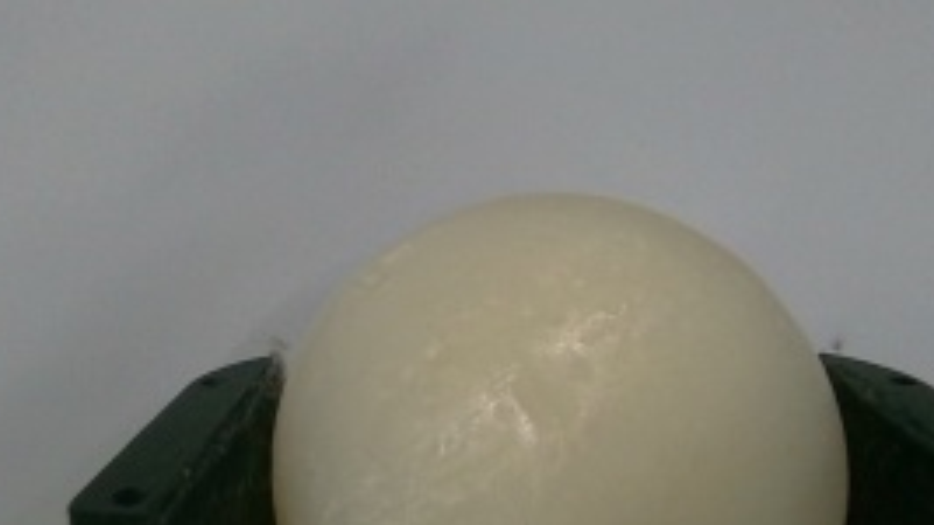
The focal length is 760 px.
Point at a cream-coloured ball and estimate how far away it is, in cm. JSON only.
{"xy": [557, 442], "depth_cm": 7.1}
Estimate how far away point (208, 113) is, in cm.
14.4
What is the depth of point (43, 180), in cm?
13.8
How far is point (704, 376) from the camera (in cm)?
7.5
